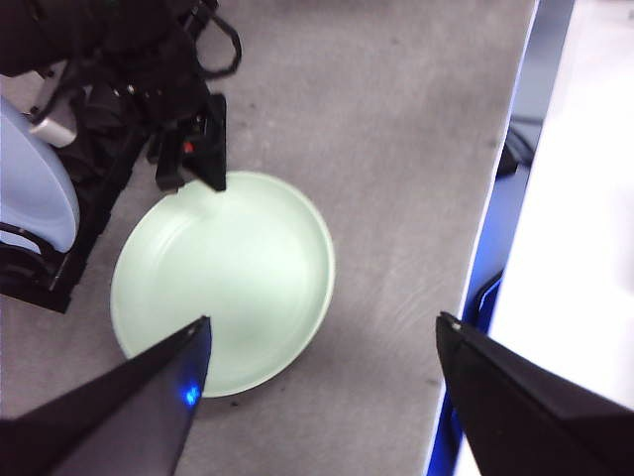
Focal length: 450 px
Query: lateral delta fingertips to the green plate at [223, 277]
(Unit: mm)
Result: 92 mm left
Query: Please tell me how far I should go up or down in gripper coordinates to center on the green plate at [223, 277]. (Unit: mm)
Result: 104 mm down
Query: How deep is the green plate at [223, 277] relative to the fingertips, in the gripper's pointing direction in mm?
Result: 256 mm
